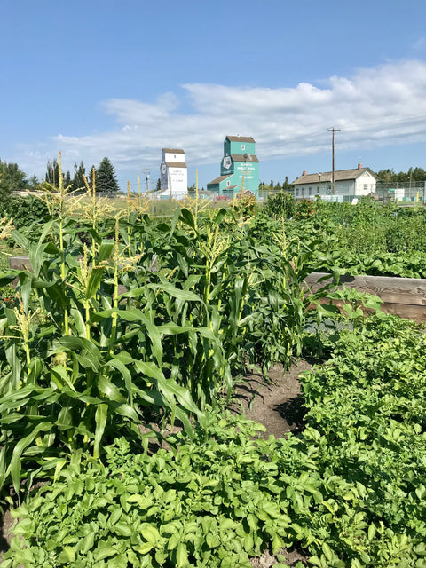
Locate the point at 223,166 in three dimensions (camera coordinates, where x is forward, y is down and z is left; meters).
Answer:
(68.00, -20.16, -1.75)

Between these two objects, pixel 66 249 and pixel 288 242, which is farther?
pixel 288 242

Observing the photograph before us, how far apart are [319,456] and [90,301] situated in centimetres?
139

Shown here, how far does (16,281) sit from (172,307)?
4.93m

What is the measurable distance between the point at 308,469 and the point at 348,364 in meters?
1.22

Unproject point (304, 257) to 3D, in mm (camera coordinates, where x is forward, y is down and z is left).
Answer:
(3545, -234, -821)

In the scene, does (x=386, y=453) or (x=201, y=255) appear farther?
(x=201, y=255)

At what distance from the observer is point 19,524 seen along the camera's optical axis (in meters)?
1.47

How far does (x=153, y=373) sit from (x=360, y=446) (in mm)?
1114

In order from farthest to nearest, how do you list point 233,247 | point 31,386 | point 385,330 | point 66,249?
1. point 385,330
2. point 233,247
3. point 66,249
4. point 31,386

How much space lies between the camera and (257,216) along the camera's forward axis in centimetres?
974

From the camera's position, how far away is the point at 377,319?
3764 millimetres

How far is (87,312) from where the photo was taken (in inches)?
77.5

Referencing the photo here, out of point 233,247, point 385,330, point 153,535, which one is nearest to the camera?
point 153,535

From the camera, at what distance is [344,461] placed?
192 centimetres

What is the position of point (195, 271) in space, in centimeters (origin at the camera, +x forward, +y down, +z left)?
(281, -9, 12)

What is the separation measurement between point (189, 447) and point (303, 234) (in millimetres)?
4950

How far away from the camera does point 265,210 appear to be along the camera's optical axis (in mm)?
16938

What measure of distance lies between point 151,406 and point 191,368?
1.21 feet

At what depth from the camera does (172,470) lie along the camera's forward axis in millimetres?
1796

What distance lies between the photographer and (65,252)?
7.51 ft

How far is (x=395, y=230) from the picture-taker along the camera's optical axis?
30.7 ft

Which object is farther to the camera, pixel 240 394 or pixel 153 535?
pixel 240 394
